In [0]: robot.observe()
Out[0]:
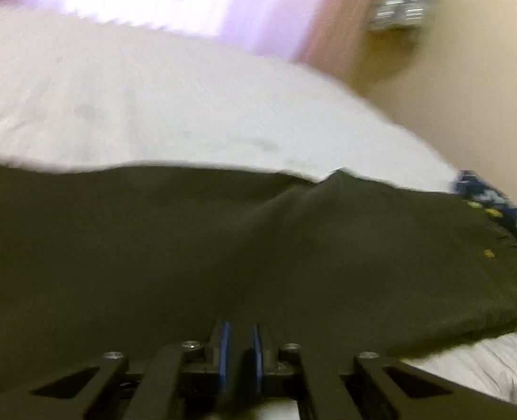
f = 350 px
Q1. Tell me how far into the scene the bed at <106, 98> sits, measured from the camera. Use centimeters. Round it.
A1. Approximately 38 cm.

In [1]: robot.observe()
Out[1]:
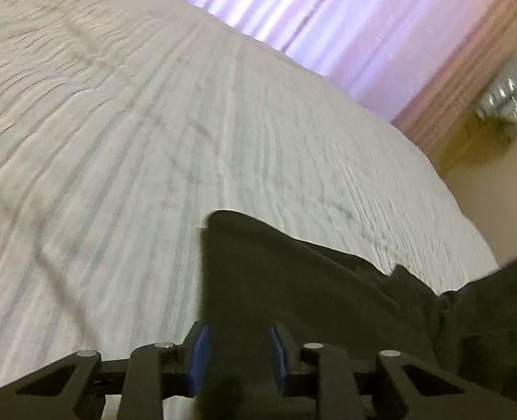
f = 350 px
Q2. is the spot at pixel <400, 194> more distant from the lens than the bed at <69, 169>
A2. Yes.

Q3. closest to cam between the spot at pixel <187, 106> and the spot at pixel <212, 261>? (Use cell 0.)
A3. The spot at pixel <212, 261>.

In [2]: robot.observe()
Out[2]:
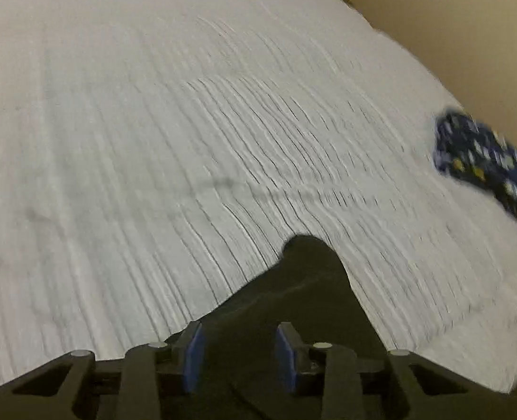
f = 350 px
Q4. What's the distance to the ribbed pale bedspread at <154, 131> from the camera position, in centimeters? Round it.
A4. Approximately 46 cm.

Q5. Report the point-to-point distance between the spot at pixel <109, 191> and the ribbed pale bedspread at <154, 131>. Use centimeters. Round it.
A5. Approximately 12 cm.

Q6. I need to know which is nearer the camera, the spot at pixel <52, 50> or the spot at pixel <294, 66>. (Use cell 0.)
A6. The spot at pixel <52, 50>.

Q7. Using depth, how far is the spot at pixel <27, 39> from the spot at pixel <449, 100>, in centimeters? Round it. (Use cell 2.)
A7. Approximately 101 cm.

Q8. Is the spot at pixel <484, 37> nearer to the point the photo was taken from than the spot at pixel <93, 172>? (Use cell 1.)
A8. No.

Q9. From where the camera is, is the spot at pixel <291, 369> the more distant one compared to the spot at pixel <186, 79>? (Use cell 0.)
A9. No.

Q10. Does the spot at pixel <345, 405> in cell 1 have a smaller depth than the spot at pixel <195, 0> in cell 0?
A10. Yes.

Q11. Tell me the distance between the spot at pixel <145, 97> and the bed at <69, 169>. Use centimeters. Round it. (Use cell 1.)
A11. Approximately 19 cm.

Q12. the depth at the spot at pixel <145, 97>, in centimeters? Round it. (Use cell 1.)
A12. Approximately 40 cm.

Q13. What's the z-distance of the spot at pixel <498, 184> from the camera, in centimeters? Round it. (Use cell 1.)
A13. Approximately 157 cm.

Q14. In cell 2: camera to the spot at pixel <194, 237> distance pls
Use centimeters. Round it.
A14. Approximately 39 cm.

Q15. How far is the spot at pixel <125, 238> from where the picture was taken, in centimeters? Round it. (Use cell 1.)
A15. Approximately 23 cm.

